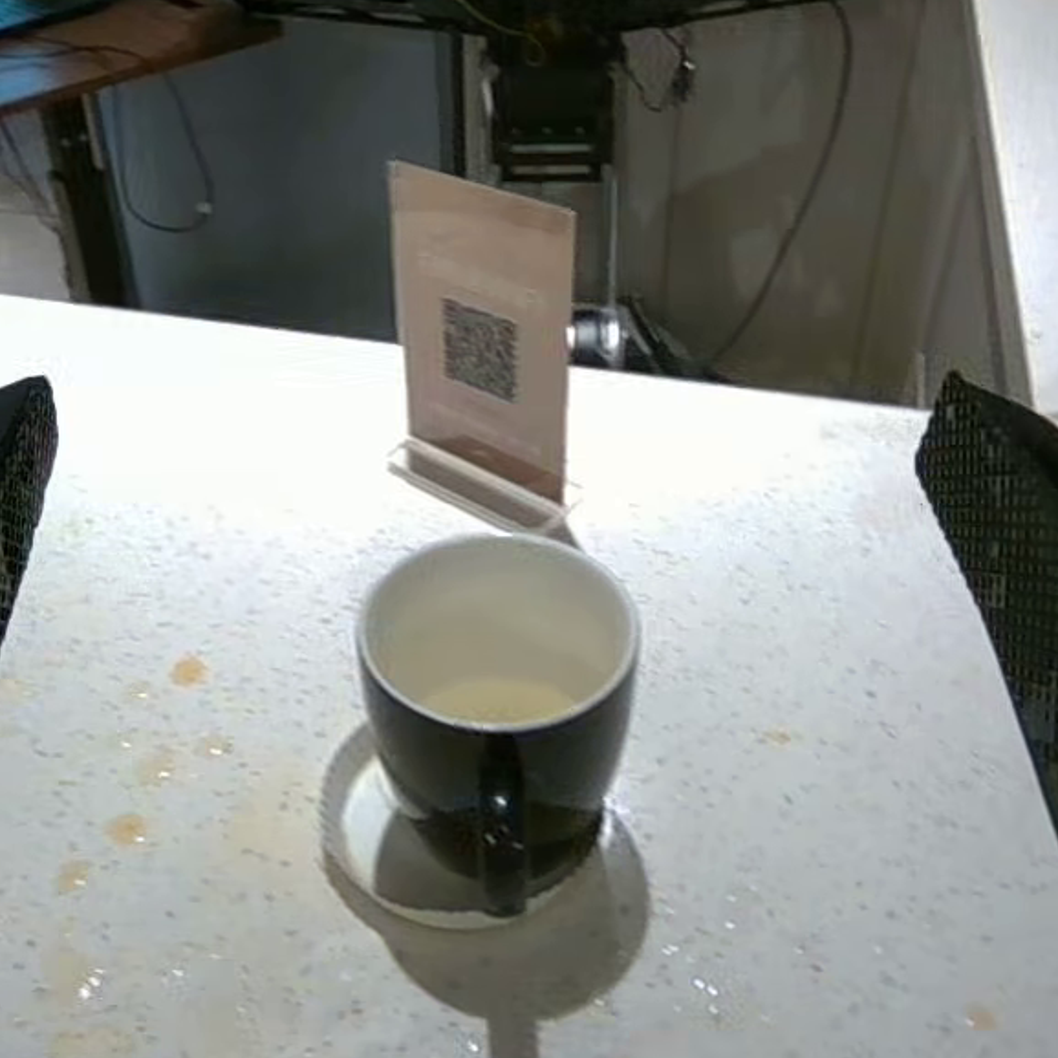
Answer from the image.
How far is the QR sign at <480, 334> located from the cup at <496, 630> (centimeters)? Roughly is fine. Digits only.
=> 19
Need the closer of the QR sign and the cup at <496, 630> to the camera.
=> cup
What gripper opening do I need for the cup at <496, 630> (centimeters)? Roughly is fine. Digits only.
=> 8
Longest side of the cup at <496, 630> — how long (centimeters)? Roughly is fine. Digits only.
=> 13
